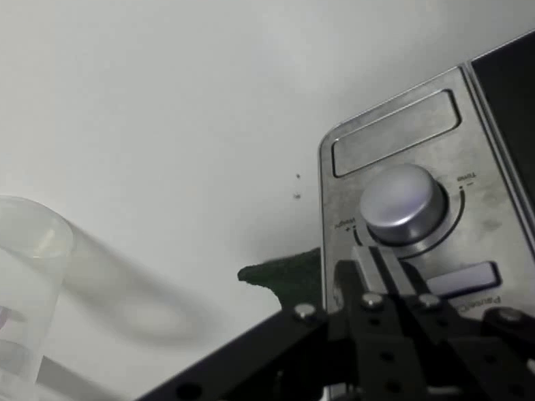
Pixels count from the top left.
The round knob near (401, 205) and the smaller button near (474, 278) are 37 millimeters apart.
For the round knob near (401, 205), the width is 30 millimeters.
